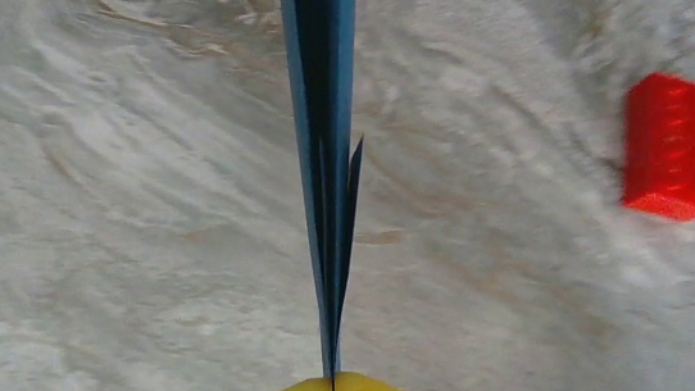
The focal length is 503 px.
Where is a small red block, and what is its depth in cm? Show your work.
Location: (672, 148)
Endpoints: (670, 74), (670, 218)
Span in the image = 218 - 74 = 144 px
True span ≈ 6.7 cm
Distance from the camera = focal length · true span / span in the image = 503 · 6.7 / 144 = 23.4 cm
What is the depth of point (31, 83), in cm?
21.9
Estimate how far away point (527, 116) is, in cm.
24.2
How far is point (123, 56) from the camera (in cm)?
22.8
